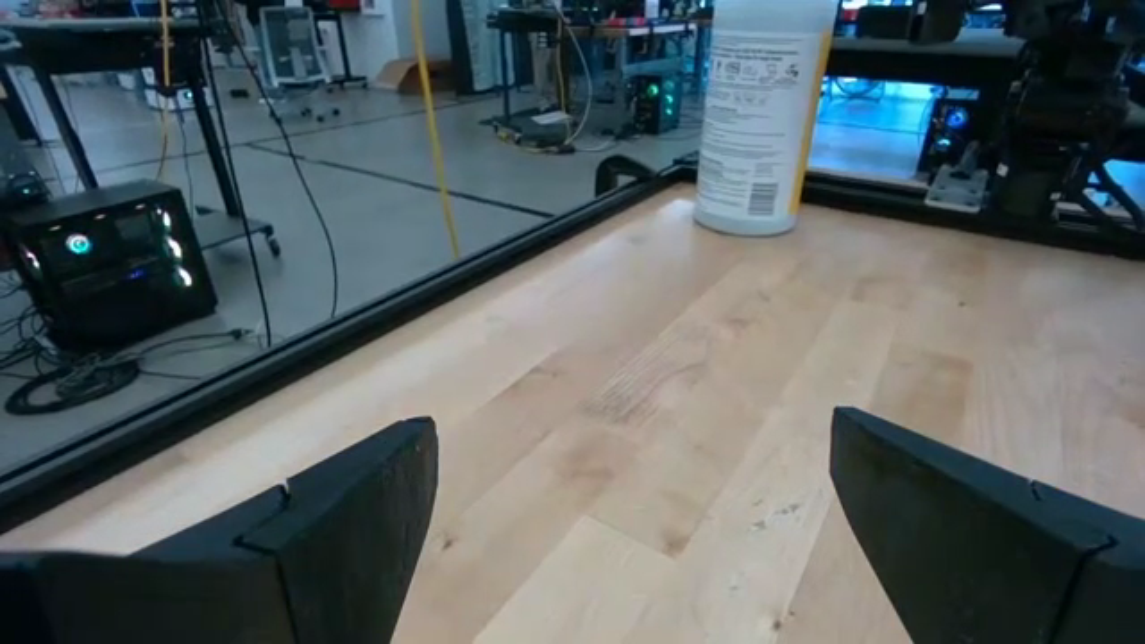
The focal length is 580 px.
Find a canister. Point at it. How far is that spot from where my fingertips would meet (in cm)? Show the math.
Where the fingertips would meet: pixel (631, 429), depth ≈ 11.0 cm
Canister: pixel (768, 111), depth ≈ 51.4 cm
Forward = object depth − fingertip depth = 51.4 − 11.0 = 40.4 cm
Right of the fingertips ≈ 16.0 cm
Down from the fingertips ≈ -21.2 cm
Distance = √(forward² + right² + down²) = √(40.4² + 16.0² + (-21.2)²) = 48.3 cm
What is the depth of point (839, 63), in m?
1.04
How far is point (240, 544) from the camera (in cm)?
6.0
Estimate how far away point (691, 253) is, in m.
0.54
